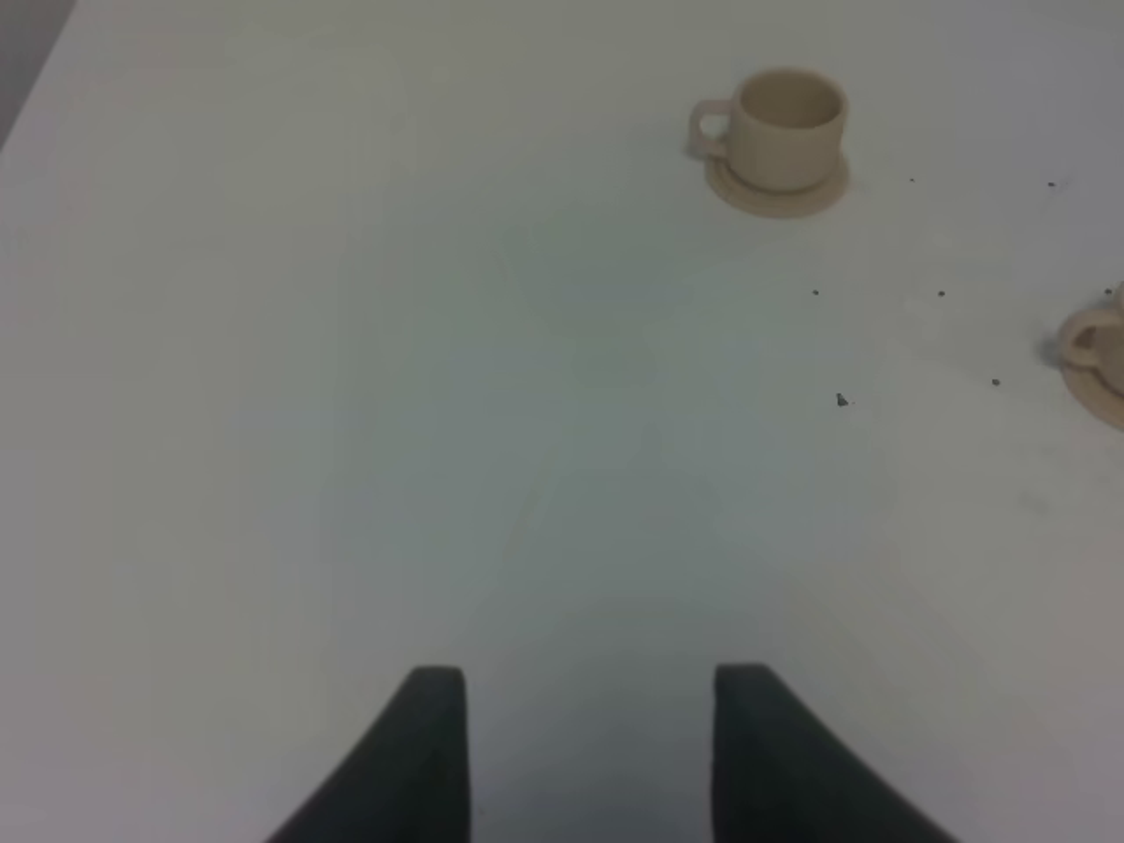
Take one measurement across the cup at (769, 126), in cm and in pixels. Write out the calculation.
Physical span ~ 5.9 cm
Opposite edges: (769, 71), (769, 190)
Apparent span = 190 - 71 = 119 px
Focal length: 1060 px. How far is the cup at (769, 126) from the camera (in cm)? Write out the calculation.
Distance = focal length * physical span / apparent span = 1060 * 5.9 / 119 = 52.6 cm
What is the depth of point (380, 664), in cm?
38.5
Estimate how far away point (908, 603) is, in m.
0.398
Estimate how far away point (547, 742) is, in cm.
36.6
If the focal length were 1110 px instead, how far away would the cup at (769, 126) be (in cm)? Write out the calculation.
Distance = focal length * physical span / apparent span = 1110 * 5.9 / 119 = 55.0 cm
